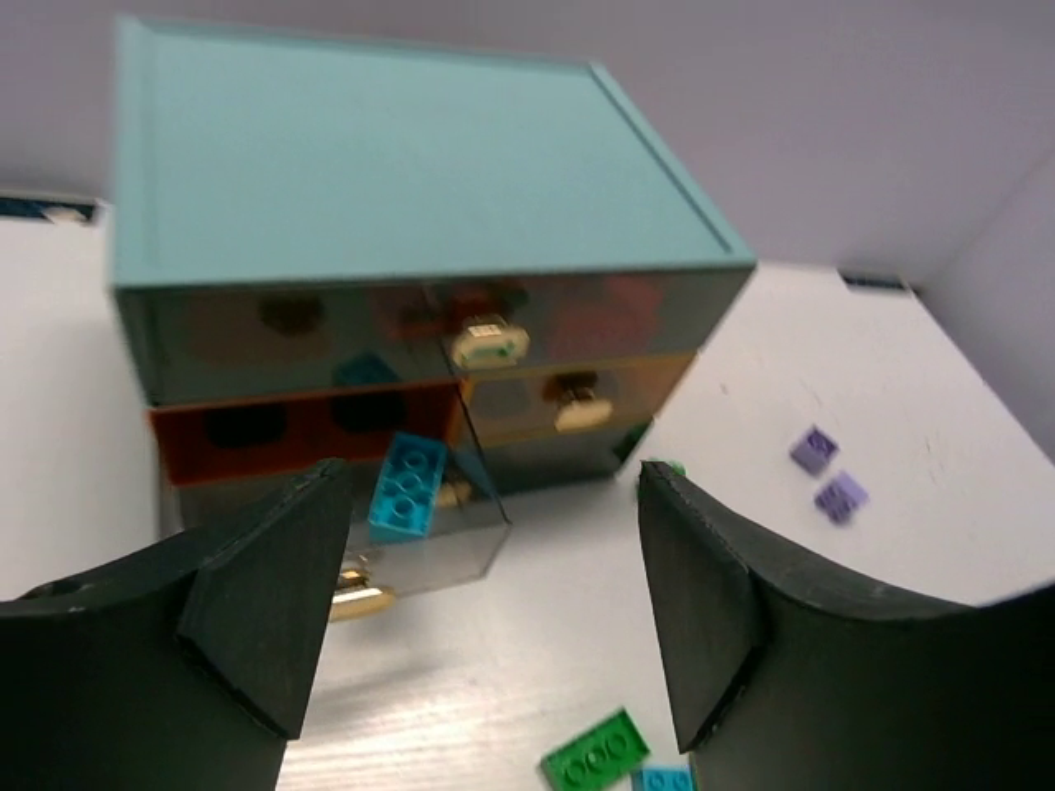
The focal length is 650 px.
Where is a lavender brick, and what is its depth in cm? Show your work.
Position in the image: (815, 449)
Edge pixels: (800, 465), (829, 436)
Apparent size = √((829 − 800)² + (465 − 436)²) = 41 px
Physical size ≈ 4.0 cm
Depth = focal length × physical size ÷ apparent size = 650 × 4.0 ÷ 41 = 63.4 cm
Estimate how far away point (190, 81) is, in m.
0.351
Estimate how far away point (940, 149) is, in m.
0.743
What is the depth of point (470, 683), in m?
0.415
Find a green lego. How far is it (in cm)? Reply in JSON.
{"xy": [610, 750], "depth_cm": 39.9}
